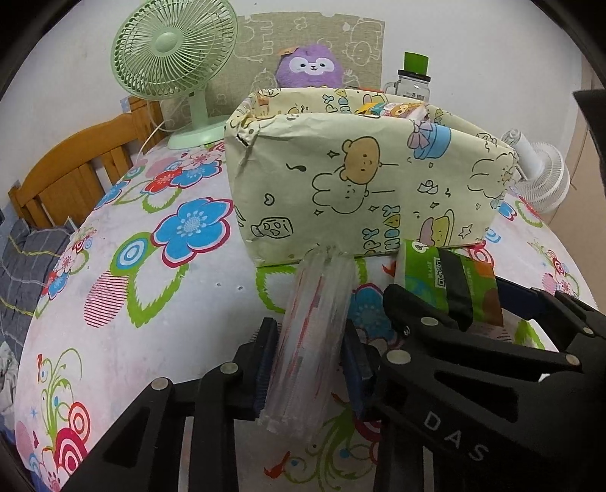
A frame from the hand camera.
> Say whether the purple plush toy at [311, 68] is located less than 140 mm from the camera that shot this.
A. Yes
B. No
B. No
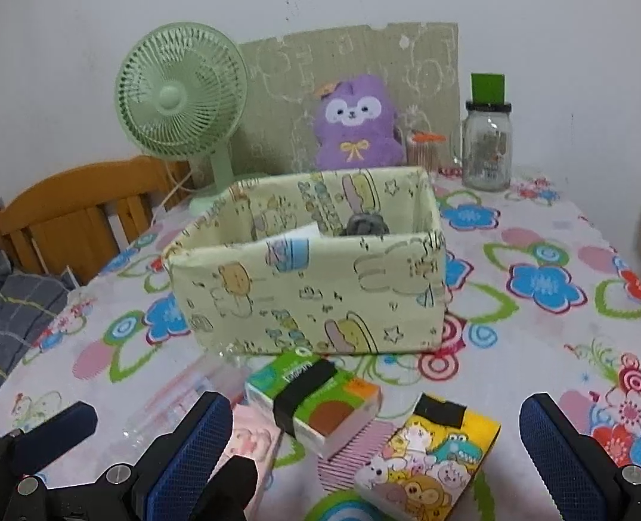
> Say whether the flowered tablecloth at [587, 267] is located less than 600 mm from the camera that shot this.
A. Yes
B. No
A. Yes
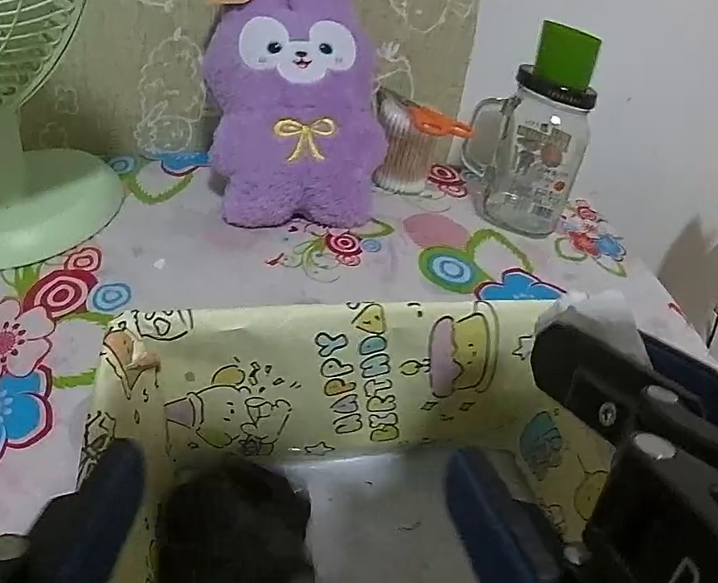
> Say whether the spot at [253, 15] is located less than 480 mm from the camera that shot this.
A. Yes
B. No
A. Yes
